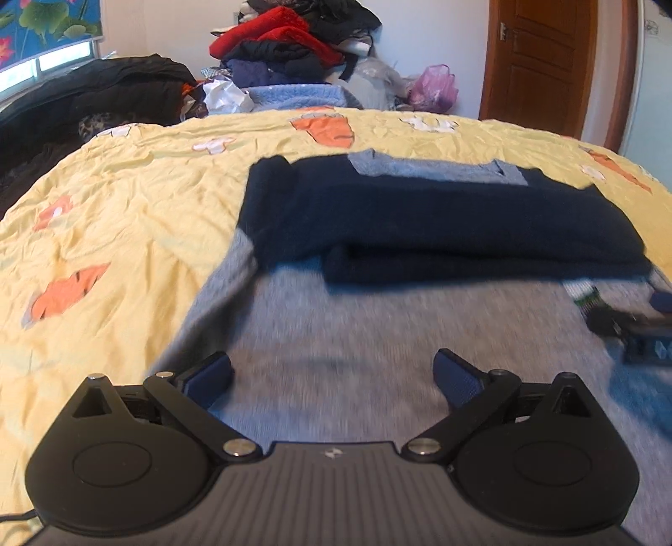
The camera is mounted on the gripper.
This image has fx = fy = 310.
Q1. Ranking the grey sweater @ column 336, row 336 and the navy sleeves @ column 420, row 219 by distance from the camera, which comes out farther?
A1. That would be the navy sleeves.

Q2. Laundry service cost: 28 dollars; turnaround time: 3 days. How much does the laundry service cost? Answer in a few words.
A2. 28 dollars

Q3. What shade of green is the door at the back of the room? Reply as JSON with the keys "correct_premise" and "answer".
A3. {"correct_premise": false, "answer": "The door is brown, not green."}

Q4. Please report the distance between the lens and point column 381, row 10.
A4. 152.5 cm, roughly.

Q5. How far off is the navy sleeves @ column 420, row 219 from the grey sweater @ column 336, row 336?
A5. The distance is about 10.4 cm.

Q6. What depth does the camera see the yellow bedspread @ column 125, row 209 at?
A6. 26.7 cm from the camera.

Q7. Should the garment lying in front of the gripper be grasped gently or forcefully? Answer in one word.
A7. Gently

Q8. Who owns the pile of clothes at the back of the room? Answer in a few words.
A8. Can't tell from the photo.

